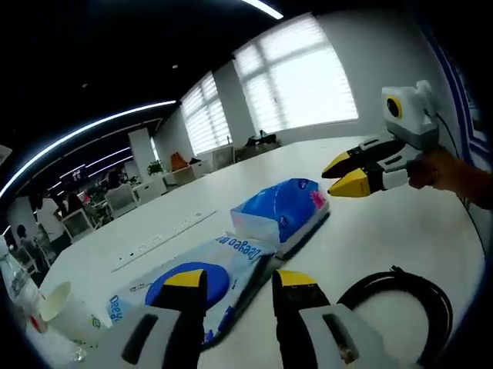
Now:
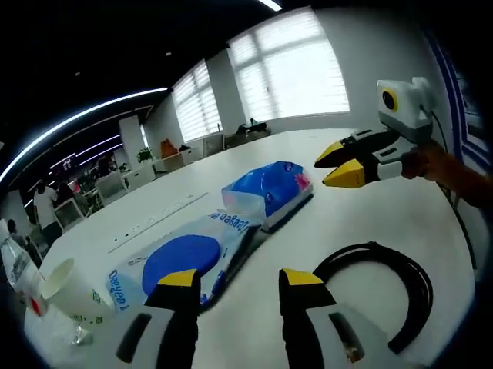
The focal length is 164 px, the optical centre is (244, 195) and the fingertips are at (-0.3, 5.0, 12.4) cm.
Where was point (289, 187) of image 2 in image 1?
[304, 206]
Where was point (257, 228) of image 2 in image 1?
[270, 256]
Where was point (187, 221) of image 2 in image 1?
[194, 244]
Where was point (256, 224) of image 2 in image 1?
[268, 252]
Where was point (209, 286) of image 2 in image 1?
[215, 321]
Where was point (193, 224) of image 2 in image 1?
[200, 249]
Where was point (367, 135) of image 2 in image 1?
[374, 145]
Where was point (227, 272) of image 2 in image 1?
[236, 307]
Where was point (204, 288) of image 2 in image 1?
[210, 323]
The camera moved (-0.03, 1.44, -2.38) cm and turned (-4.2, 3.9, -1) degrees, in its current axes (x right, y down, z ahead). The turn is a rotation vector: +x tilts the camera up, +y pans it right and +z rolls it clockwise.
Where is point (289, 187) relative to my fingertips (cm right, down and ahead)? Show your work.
Same point in image 1: (304, 206)
Lens distortion: small
Corrected for the turn = (304, 206) rotated by (4.2, -3.9, 1) degrees = (291, 195)
Disparity in y = 195 - 187 = 8 px, too small to triangulate
Depth by eye ≈ 24.8 cm
Right of the camera ≈ 7.0 cm
Down from the camera ≈ -1.3 cm
From the fingertips = (right, down, depth) - fingertips = (7.0, -1.3, 24.8) - (-0.3, 5.0, 12.4) = (7.3, -6.3, 12.4) cm
If I closed now, would that point be between the fingertips? no
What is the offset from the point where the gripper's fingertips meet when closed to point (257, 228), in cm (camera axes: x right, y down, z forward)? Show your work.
Same point in image 1: (270, 256)
Lens distortion: too large to triangulate
Depth by eye ≈ 20.1 cm
Right of the camera ≈ 1.7 cm
Down from the camera ≈ 4.2 cm
From the fingertips = (right, down, depth) - fingertips = (1.7, 4.2, 20.1) - (-0.3, 5.0, 12.4) = (2.0, -0.8, 7.7) cm
If I closed now, would that point be between the fingertips? no
